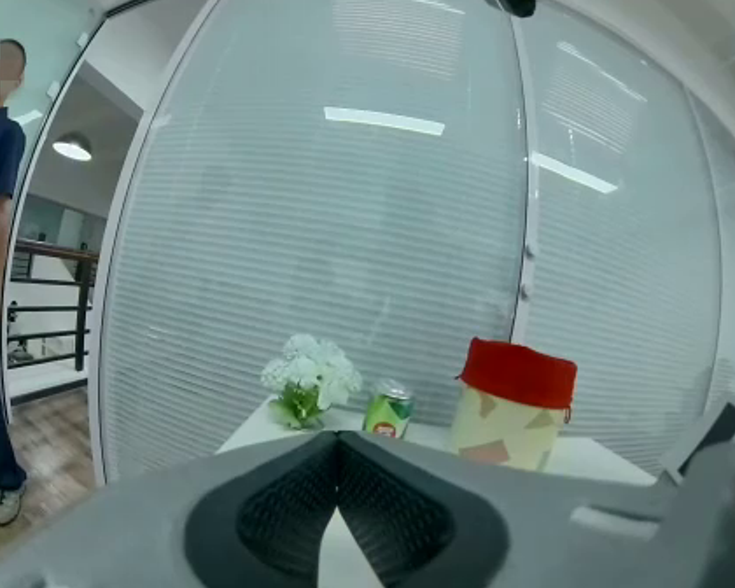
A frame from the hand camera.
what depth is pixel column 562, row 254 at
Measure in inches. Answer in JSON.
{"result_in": 23.2}

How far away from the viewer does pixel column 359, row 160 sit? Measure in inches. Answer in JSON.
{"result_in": 23.3}

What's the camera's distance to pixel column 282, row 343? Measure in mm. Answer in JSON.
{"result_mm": 567}

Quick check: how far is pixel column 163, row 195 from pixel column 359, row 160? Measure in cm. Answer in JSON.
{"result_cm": 52.6}

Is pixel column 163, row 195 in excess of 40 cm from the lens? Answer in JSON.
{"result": true}

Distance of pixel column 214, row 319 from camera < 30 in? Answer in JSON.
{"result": true}

